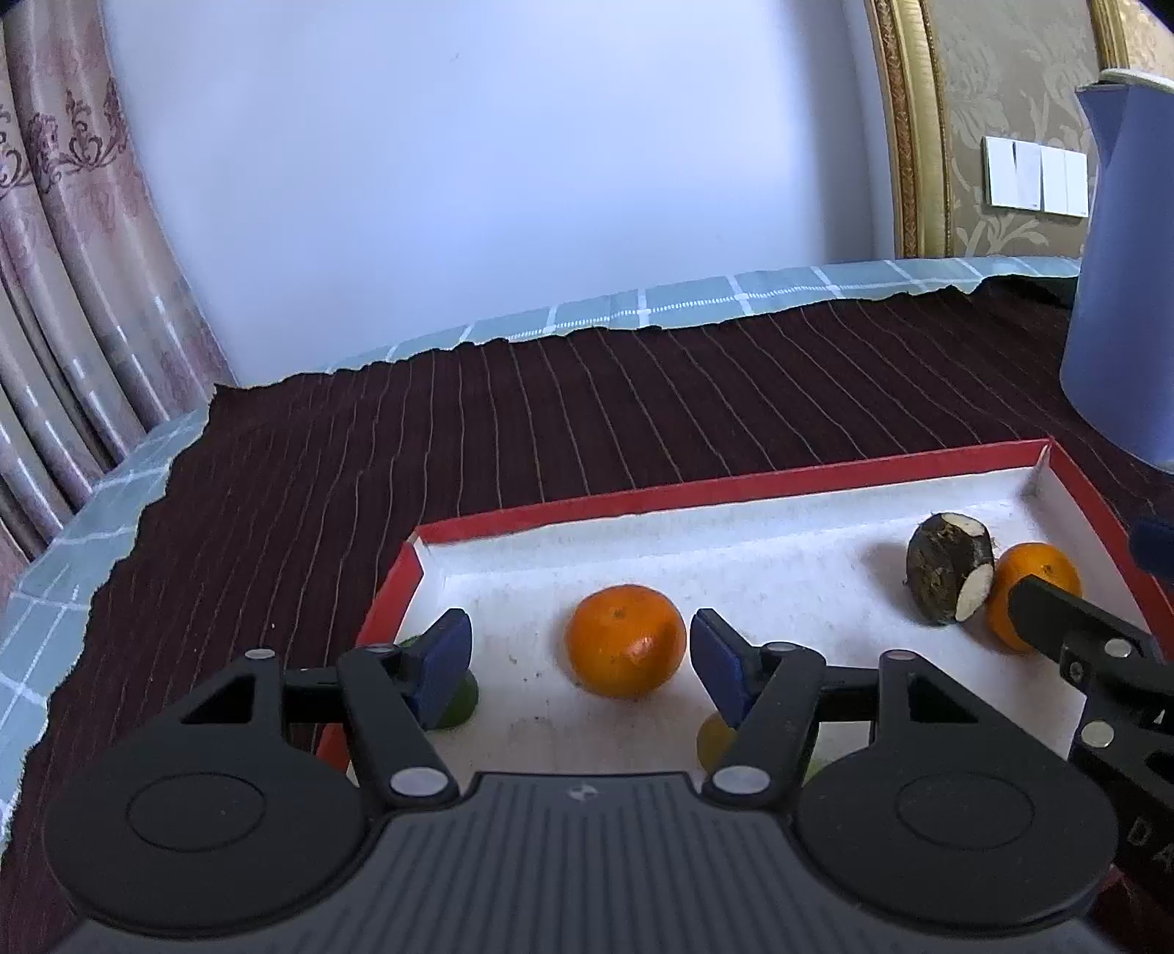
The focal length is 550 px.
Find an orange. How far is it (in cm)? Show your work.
Location: (625, 634)
Opposite edges: (613, 586), (640, 696)
Span in the image = sqrt((640 - 613)^2 + (696 - 586)^2) = 113 px
Actual span ≈ 4.1 cm
Distance from the camera = focal length * actual span / span in the image = 550 * 4.1 / 113 = 20.0 cm
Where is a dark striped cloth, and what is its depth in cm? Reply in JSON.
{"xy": [271, 541], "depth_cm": 33.1}
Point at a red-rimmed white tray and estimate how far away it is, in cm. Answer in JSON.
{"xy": [797, 555], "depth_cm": 22.5}
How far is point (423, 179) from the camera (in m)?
0.696
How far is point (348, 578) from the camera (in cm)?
28.5
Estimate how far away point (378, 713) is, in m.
0.076
